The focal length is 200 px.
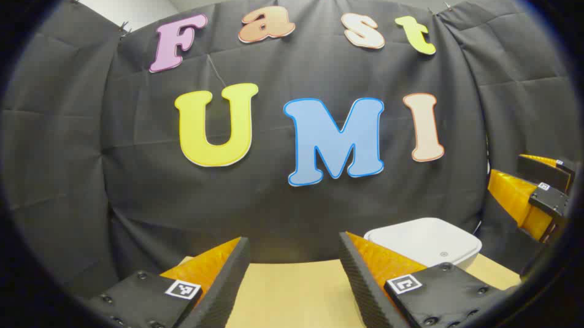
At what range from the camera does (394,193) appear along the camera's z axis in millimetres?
746

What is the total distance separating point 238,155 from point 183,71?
1.652ft

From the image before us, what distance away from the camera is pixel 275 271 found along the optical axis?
27.03 inches

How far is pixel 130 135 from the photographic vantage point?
0.68m

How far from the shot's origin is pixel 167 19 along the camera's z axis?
0.64 m

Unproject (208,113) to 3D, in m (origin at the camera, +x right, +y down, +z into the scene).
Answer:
(-0.330, -0.220, 0.698)

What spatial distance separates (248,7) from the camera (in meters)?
0.66

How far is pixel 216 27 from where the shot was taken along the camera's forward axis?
662mm

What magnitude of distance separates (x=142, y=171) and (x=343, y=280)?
38.19 inches

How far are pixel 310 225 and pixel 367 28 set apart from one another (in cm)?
104.0

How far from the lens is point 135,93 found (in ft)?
2.19

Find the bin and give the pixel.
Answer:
(427,240)

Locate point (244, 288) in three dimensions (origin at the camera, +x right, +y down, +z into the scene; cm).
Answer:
(-16.8, 52.0, 56.7)

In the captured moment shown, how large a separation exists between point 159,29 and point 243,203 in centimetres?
114.1

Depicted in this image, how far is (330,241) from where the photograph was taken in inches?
29.54
